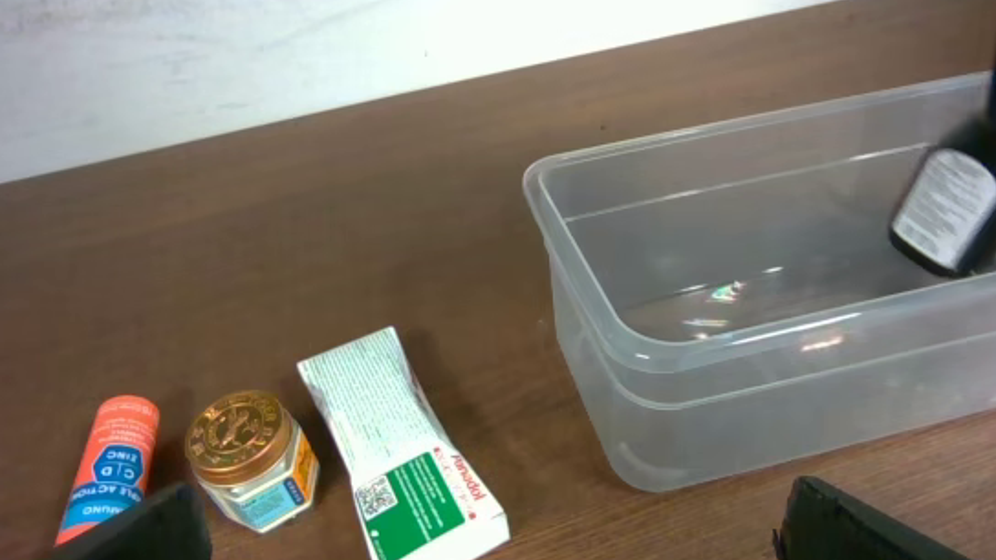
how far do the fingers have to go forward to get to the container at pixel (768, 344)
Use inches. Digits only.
3.6
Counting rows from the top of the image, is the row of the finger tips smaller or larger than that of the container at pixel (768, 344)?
larger
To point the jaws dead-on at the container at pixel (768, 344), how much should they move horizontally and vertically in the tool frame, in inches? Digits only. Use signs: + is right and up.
3.3, -0.8
